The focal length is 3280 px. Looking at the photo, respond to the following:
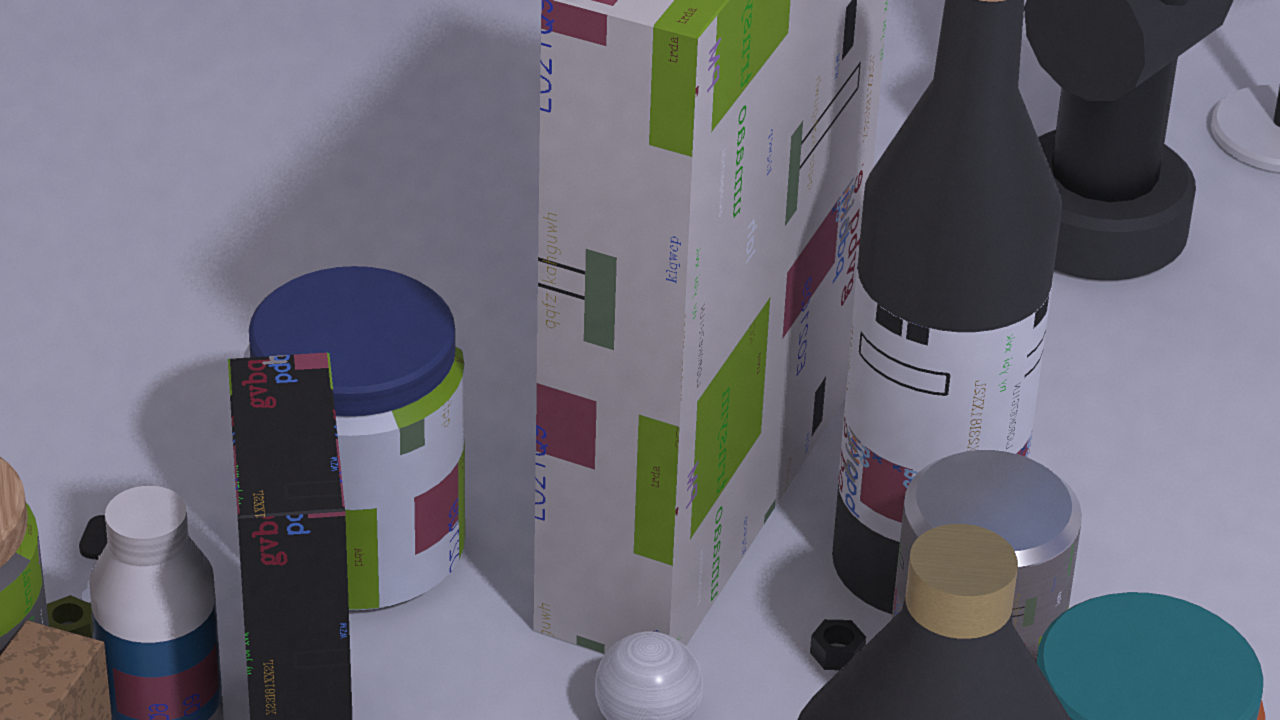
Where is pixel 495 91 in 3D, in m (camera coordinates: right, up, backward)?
(-0.072, 0.134, -1.640)

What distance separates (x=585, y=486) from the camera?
1.27 m

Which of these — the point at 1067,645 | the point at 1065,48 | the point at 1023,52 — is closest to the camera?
the point at 1067,645

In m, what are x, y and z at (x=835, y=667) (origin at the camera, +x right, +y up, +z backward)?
(0.079, -0.124, -1.320)

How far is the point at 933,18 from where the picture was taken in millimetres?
1704

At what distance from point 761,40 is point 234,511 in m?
0.34

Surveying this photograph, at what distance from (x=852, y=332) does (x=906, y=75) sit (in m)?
0.39

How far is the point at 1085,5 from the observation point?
57.19 inches

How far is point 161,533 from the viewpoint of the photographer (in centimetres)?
121.0

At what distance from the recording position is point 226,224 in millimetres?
1546

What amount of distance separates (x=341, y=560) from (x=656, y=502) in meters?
0.15

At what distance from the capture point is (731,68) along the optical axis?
3.842ft

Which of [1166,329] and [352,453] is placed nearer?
[352,453]

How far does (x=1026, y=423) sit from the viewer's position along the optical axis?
4.278ft

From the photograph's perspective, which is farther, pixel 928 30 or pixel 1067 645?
pixel 928 30

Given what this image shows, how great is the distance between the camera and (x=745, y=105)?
3.933 ft

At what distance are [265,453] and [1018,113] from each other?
1.007 feet
